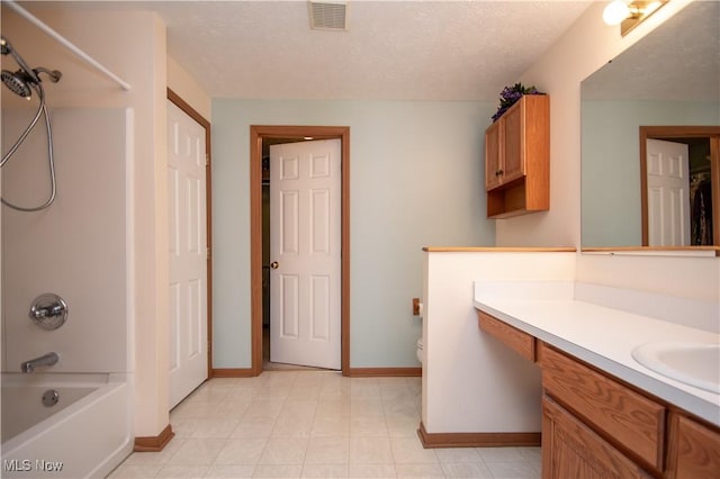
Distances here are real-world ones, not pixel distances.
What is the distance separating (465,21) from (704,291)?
63.9 inches

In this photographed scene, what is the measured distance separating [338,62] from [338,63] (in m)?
0.01

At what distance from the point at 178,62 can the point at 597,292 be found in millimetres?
2842

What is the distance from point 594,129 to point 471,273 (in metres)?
0.93

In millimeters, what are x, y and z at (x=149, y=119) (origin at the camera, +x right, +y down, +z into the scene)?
(-1107, -629, 1729)

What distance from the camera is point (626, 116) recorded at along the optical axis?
1459mm

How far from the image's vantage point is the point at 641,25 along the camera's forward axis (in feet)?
4.58

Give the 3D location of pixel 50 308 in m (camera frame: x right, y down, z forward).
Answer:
(-1.56, 0.35, 1.66)

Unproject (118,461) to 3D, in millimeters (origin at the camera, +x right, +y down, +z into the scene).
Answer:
(-1182, 1088, 1614)

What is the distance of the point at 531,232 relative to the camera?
2.26 m

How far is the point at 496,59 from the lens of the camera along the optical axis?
7.02 feet

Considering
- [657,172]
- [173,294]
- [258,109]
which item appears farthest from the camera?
[258,109]

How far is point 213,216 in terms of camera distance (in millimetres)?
2709

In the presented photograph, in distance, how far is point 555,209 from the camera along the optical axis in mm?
1977

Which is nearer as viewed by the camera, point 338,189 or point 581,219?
point 581,219

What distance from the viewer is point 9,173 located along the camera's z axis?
5.42 feet

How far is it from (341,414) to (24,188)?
2143 mm

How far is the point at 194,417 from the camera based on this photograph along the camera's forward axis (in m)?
2.08

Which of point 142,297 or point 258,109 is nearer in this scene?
point 142,297

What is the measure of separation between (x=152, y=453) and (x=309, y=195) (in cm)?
204

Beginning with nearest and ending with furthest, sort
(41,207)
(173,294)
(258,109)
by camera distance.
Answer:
(41,207)
(173,294)
(258,109)

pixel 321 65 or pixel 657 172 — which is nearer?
pixel 657 172

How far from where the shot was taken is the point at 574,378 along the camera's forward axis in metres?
0.98
